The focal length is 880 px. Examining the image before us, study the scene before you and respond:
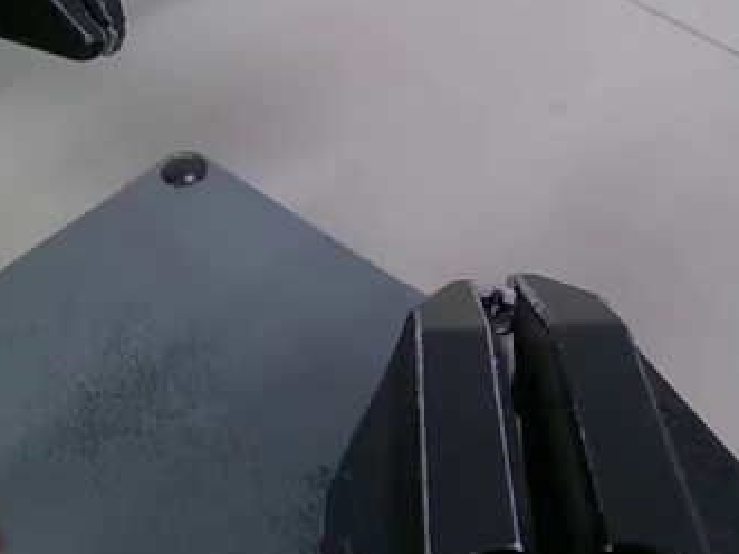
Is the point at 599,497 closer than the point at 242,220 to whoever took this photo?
Yes

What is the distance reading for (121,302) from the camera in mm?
122

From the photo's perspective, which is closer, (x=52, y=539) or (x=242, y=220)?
(x=52, y=539)

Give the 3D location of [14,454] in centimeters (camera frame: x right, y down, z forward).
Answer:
(-4.2, 2.1, 10.7)

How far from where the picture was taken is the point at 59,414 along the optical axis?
110 millimetres

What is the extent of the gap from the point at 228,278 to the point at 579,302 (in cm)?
5.1

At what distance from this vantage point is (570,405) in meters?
0.072

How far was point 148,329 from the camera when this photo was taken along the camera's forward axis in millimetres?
119

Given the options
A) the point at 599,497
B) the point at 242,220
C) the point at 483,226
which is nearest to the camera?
the point at 599,497

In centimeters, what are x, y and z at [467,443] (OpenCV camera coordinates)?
(0.8, 1.4, 7.3)

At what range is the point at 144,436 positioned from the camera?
107mm

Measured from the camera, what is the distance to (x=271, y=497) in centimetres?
10.1

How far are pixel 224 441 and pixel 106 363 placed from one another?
0.068 feet

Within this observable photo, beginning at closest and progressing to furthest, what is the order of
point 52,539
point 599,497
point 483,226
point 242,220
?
point 599,497, point 52,539, point 242,220, point 483,226

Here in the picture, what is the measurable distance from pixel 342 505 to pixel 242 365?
0.041 metres

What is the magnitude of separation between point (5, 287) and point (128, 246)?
1.8 centimetres

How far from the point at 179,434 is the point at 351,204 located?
0.341 feet

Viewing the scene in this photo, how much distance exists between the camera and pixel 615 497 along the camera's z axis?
0.204 feet

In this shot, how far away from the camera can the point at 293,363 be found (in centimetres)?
11.5

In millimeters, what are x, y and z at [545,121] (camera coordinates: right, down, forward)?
(46, -40, 226)

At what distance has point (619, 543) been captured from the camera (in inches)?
2.33

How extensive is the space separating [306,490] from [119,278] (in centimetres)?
4.4
